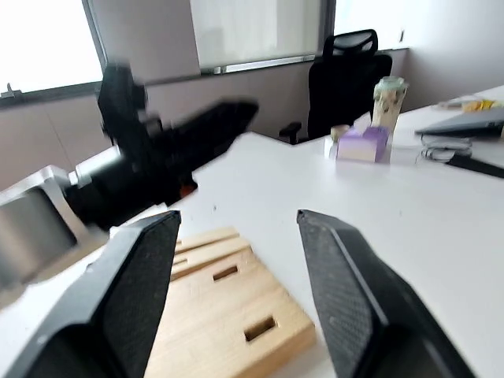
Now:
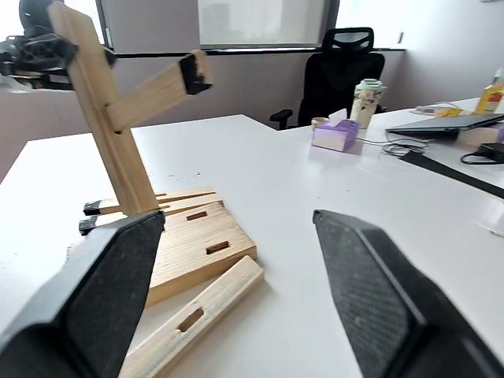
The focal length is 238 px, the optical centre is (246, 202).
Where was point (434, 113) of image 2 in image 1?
[462, 107]
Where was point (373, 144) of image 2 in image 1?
[407, 150]
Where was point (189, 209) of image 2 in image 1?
[213, 264]
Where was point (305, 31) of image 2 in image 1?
[303, 42]
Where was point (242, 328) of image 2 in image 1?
out of view
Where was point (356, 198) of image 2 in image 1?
[415, 223]
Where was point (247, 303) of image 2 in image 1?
out of view
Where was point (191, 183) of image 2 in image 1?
[208, 222]
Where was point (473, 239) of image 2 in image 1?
out of view
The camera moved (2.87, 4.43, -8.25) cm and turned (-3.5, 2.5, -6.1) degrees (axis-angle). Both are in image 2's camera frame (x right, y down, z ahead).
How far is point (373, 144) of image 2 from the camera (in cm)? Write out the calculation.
Same point in image 1: (407, 150)
Lens distortion: small
With the camera's turn undone = (407, 150) rotated by (3.5, -2.5, 6.1) degrees = (399, 153)
Shift in x = 399 − 373 = 26 px
Pixels from centre = 399 − 246 = 153 px
Depth = (focal length × move right − pixels from centre × move ahead) ÷ shift = (238 × 2.87 − 153 × (-8.25)) ÷ 26 = (683.06 − (-1262.25)) ÷ 26 = 1945.31 ÷ 26 = 74.8 cm
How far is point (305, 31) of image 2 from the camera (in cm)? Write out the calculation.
Same point in image 1: (303, 42)
Lens distortion: small
With the camera's turn undone = (303, 42) rotated by (3.5, -2.5, 6.1) degrees = (312, 29)
Shift in x = 312 − 305 = 7 px, too small to triangulate
Depth ≈ 171.8 cm
